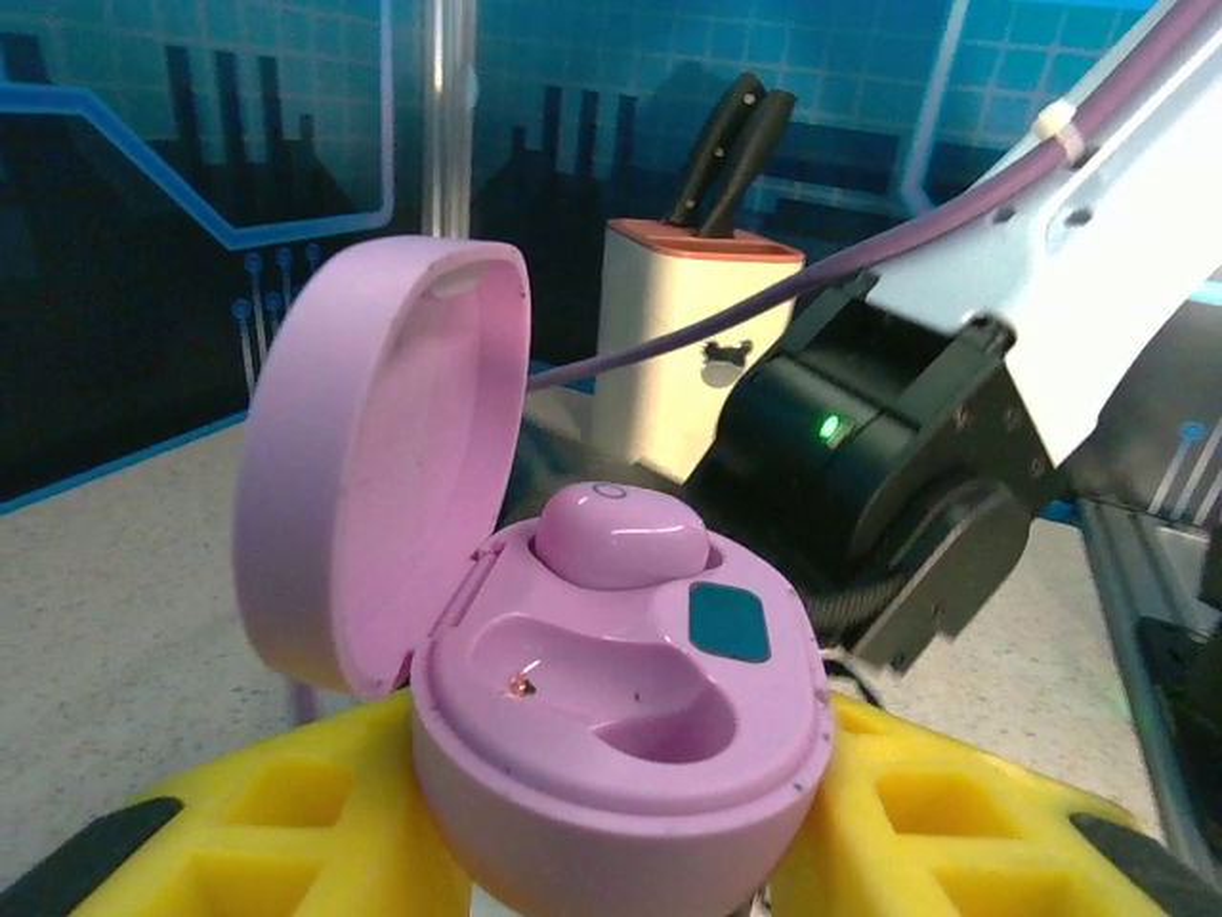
**Does dragging the lid seen at (384, 419) leftward take it away from the middle of the image?**
yes

**Would the knife block seen at (669, 277) have to move rightward in the image to sit directly above or below the lid seen at (384, 419)?**
no

**If the lid seen at (384, 419) gets picked up only if it is not farther from the camera than the knife block seen at (669, 277), does the lid seen at (384, 419) get picked up?**
yes

**Plotting raw top-origin pixel (x, y) centers on a standard y-up chart, which point sits nearer the chart's bottom, the knife block seen at (669, 277) or the earbud seen at (604, 535)?**
the knife block

**If rows were numbered upward starting from the bottom edge, which of the earbud seen at (604, 535) or the knife block seen at (669, 277) would be in a higher-numbered row?**
the knife block

